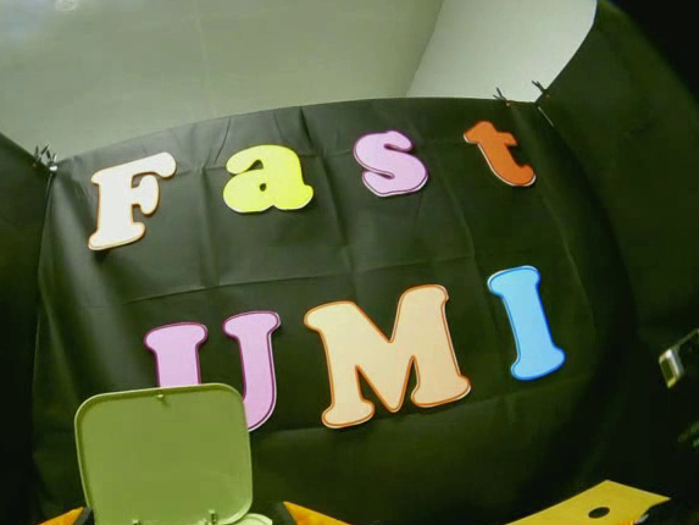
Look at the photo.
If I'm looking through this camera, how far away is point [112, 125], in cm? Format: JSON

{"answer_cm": 196.3}

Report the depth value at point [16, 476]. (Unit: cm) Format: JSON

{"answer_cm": 49.7}

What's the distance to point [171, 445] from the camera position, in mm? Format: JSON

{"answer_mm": 318}

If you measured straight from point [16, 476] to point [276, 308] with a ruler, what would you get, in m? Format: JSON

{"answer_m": 0.783}

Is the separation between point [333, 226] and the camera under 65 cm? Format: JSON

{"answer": false}

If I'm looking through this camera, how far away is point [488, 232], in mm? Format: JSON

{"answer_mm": 959}

